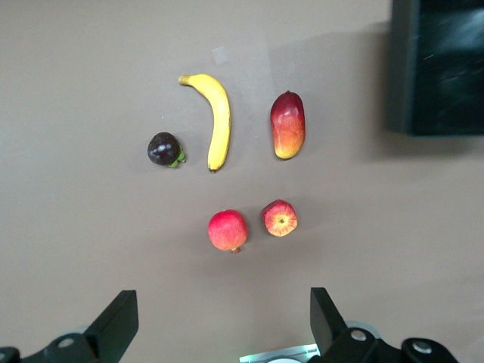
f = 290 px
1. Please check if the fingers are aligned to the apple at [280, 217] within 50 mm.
No.
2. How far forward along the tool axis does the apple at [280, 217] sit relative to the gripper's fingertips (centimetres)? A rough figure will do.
38 cm.
